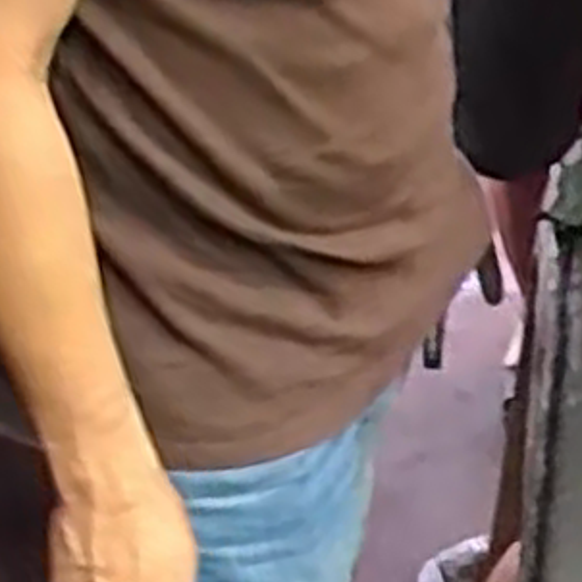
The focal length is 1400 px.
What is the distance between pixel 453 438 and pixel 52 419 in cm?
158.9

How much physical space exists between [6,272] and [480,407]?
1.68m

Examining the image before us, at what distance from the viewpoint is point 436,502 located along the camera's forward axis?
225.4cm

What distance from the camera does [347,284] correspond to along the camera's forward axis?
94.7cm

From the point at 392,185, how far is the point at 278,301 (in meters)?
0.11

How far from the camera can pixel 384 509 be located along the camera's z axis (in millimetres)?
2237

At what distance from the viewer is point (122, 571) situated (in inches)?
31.77

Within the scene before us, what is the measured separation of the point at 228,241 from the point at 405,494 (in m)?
1.42

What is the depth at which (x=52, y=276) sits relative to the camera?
0.72 meters

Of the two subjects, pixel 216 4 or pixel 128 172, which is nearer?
pixel 216 4

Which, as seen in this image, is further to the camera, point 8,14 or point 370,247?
point 370,247

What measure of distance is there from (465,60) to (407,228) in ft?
3.73

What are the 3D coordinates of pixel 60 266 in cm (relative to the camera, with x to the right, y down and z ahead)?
(-11.7, -1.2, 71.8)

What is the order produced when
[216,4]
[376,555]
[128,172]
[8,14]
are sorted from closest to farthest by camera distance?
1. [8,14]
2. [216,4]
3. [128,172]
4. [376,555]

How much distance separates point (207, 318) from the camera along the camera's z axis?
92.4 cm

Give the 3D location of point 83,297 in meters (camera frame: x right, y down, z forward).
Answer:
(-0.107, 0.004, 0.729)

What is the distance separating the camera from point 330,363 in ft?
3.15

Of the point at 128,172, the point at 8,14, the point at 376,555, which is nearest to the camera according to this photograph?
the point at 8,14

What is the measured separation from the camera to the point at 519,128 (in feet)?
6.92

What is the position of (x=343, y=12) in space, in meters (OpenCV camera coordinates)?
(0.032, -0.165, 0.830)

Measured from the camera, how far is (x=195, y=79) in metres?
0.82

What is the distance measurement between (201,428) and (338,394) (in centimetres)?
9.9

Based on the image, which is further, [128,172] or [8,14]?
[128,172]
